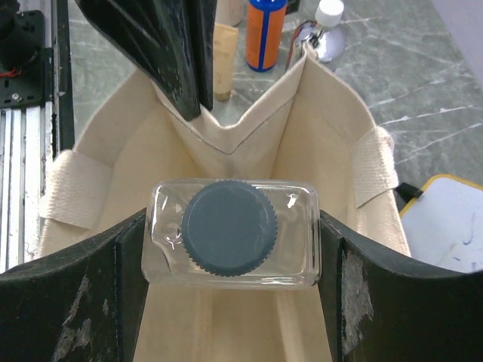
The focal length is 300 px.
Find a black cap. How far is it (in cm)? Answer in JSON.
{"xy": [229, 224], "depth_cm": 10.9}
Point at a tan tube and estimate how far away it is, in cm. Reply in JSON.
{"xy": [225, 37], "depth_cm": 38.0}
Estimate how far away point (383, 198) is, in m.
0.16
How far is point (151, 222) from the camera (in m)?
0.12
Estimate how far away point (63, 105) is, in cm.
48.7
